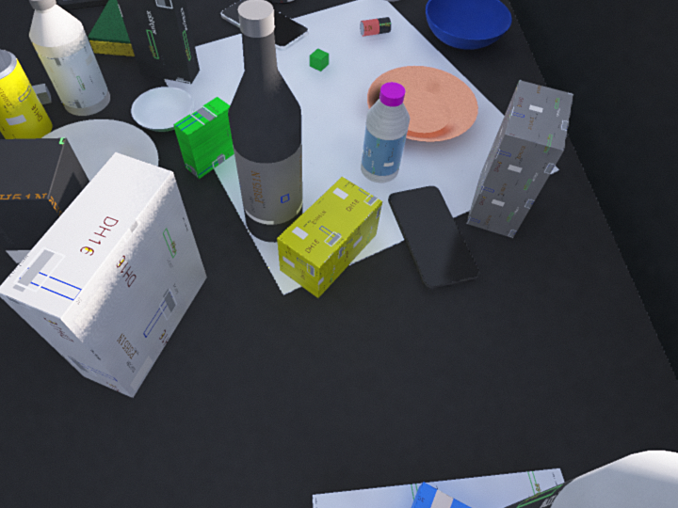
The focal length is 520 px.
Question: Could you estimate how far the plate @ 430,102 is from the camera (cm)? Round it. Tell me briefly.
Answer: Maybe 83 centimetres.

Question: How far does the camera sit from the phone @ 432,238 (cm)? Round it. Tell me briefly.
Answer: I'd estimate 68 centimetres.

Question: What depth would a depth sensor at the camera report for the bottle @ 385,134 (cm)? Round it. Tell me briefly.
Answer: Around 66 centimetres.

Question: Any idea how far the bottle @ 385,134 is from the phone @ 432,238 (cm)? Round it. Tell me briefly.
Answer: Somewhere around 15 centimetres.

